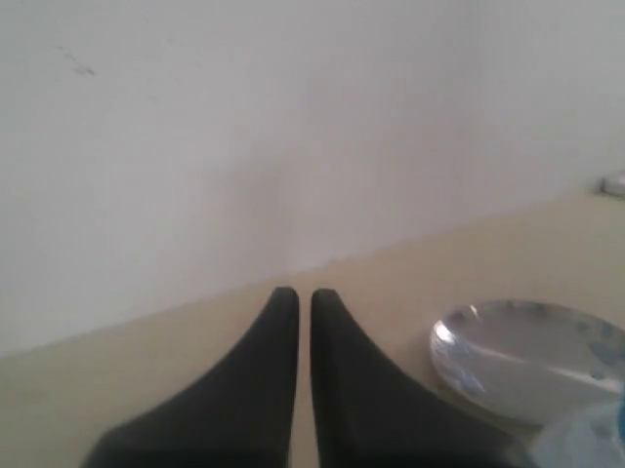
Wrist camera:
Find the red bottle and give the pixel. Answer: I don't see a red bottle.
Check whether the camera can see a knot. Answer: no
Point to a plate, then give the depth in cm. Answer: 527,356, 47.7 cm
